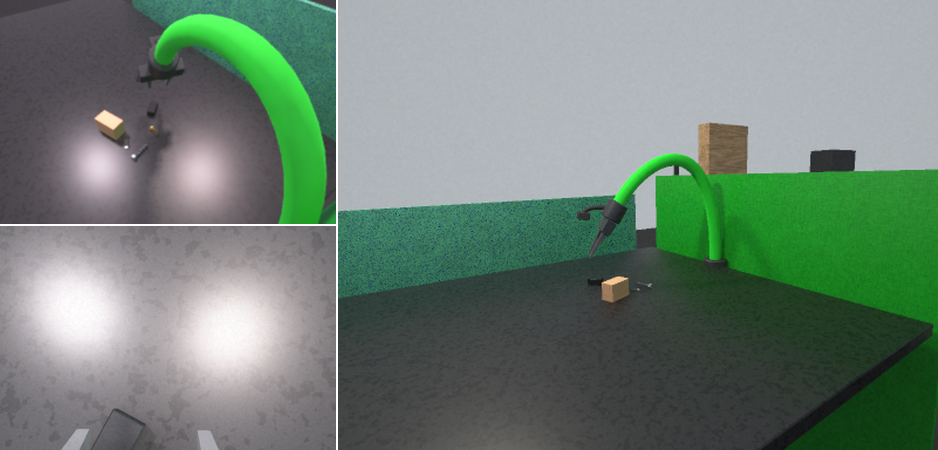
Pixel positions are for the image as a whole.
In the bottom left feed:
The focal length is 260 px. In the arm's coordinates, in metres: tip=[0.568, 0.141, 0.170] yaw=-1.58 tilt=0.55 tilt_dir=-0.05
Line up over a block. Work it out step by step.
Block: at (112, 446)
Where the gripper would land: (150, 420)
Error right in the picture ≈ -0.024 m
Error up in the picture ≈ -0.016 m
Picture right, in the arm's axes = (cos(yaw), sin(yaw)) = (cos(-1.58), sin(-1.58)) = (-0.009, -1.000)
Picture up, in the arm's axes = (-sin(yaw), cos(yaw)) = (1.000, -0.009)
Move = error right × picture right + error up × picture up = -0.024 × (-0.009, -1.000) + (-0.016) × (1.000, -0.009) = (-0.016, 0.024) m
Goal = tip + move = (0.568, 0.141) + (-0.016, 0.024) = (0.552, 0.165) m
Length of the move = √((-0.016)² + 0.024²) = 0.029 m
Lined up before moving (within 0.02 m)? 0.029 ≥ 0.02, so no
